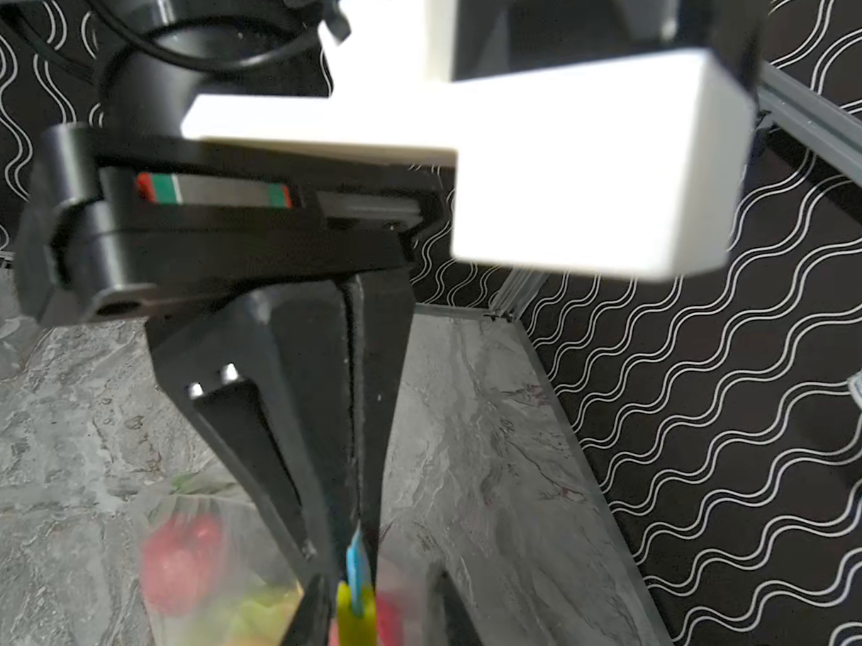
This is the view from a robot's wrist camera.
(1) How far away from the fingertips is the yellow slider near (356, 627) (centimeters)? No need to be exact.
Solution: 2
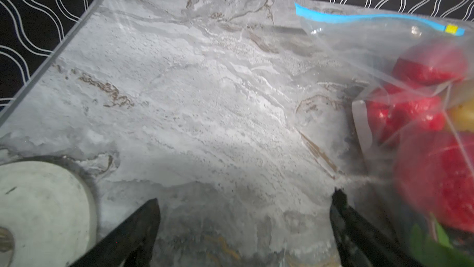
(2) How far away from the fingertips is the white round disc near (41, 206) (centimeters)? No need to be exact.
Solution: 14
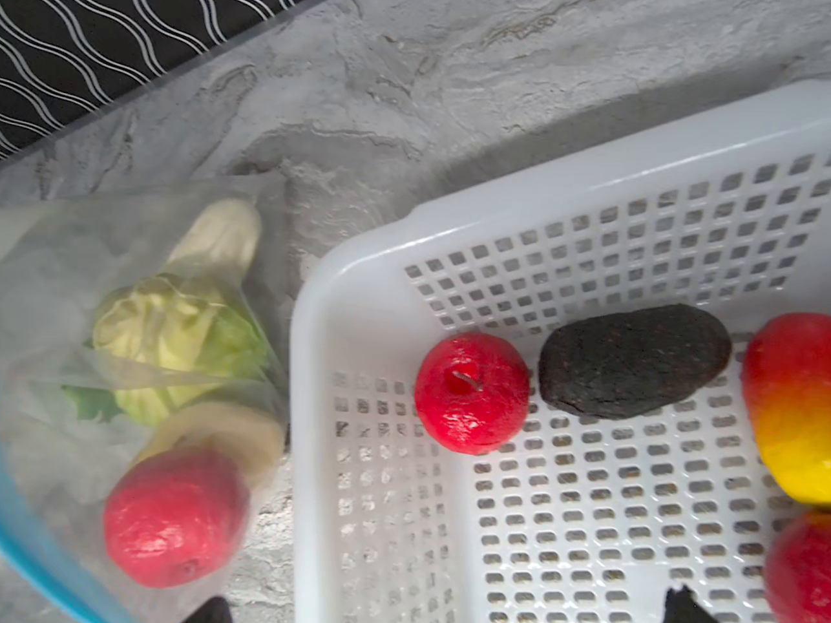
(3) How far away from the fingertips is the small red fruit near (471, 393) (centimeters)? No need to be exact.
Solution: 12
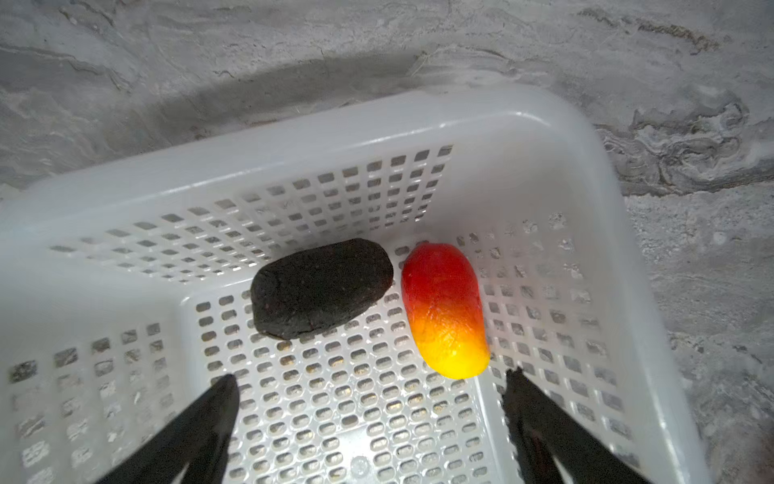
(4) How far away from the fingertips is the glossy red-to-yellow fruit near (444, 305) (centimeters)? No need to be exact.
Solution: 7
